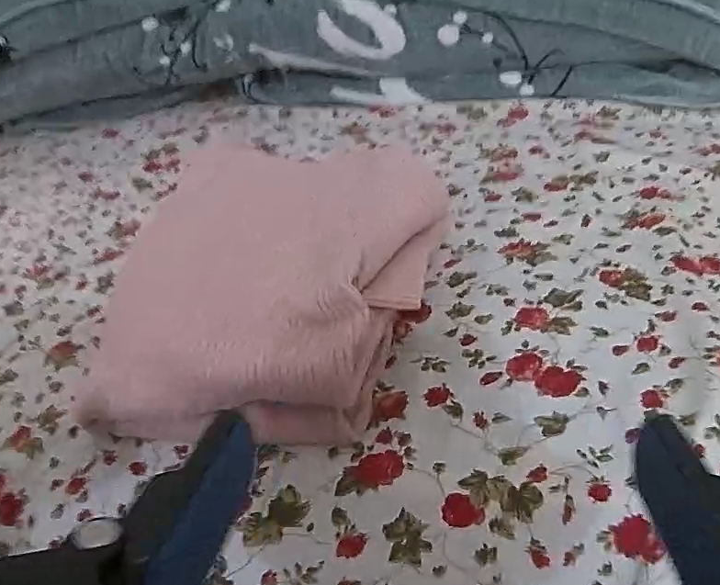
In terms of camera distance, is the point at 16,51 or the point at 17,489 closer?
the point at 17,489

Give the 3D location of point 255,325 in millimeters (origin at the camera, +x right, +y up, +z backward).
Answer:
(-50, -16, -268)

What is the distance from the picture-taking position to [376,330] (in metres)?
0.276

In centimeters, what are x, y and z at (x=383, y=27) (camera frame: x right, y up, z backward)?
(1.8, 27.2, -54.0)

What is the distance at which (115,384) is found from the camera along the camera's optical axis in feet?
0.911

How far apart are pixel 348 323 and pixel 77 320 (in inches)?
9.84

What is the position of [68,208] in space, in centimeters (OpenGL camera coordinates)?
(-29.6, 7.9, -51.4)

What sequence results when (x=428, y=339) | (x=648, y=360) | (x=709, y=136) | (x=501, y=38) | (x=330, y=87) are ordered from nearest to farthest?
(x=648, y=360), (x=428, y=339), (x=709, y=136), (x=501, y=38), (x=330, y=87)

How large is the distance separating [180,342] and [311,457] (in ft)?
0.281

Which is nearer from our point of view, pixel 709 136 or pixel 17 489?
pixel 17 489

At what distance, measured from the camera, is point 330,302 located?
10.10 inches

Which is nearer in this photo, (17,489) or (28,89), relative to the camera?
(17,489)

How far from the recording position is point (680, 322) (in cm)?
28.1

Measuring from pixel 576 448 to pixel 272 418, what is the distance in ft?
0.473

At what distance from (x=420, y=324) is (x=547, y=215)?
5.65 inches

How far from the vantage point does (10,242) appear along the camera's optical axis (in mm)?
488

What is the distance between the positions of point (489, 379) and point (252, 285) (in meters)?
0.133

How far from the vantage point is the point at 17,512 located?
0.275 m

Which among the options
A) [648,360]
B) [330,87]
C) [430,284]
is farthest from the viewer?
[330,87]

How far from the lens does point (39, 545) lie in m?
0.262

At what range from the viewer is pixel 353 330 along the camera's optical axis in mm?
244

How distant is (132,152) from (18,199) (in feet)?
0.485

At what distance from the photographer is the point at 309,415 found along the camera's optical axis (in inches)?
10.34
